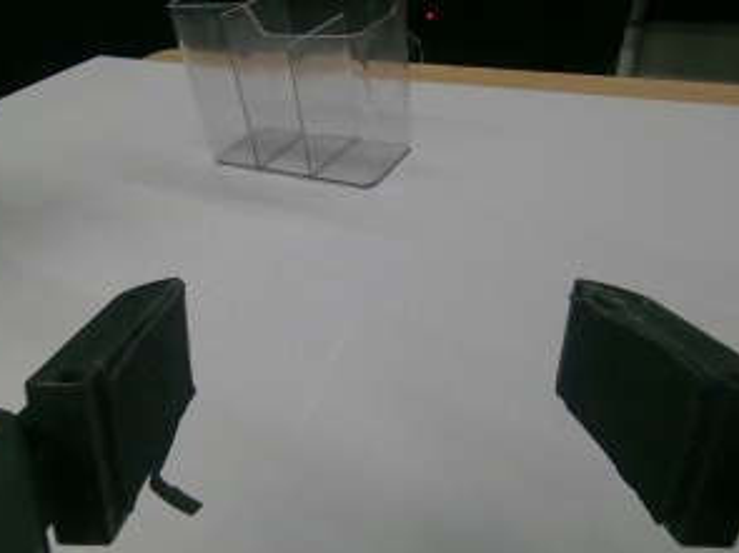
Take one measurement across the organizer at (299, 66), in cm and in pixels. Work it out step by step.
Physical size ≈ 13.3 cm
Edge pixels: (194, 92), (407, 92)
Size in the image = 407 − 194 = 213 px
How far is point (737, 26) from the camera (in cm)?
125.7
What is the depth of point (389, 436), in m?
0.19
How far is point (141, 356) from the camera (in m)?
0.07
